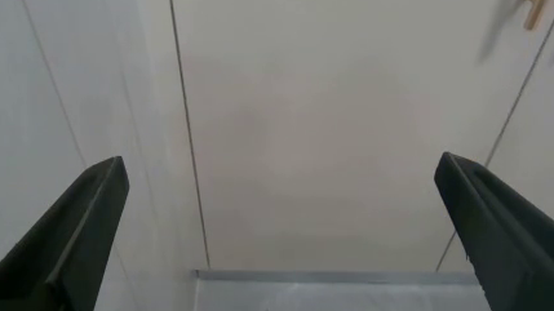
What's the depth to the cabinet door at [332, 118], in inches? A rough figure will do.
20 inches, roughly.
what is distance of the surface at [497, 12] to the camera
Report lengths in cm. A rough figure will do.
Estimated at 41 centimeters.
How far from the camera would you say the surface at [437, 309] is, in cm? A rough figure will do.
That's 77 centimeters.
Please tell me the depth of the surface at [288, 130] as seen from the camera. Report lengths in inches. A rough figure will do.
Its depth is about 20 inches.
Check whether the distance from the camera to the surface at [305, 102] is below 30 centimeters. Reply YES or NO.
NO.
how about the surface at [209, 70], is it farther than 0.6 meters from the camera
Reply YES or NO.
NO.
